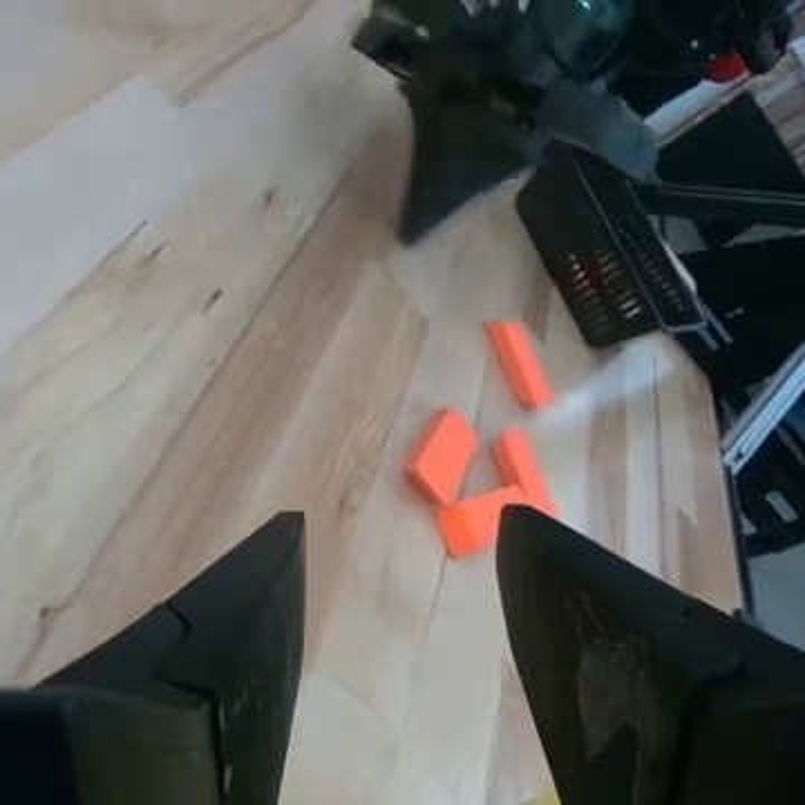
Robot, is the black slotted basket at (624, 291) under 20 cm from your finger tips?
No.

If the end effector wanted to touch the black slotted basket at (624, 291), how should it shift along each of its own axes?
Right 17.7 cm, then down 3.6 cm, then forward 39.1 cm.

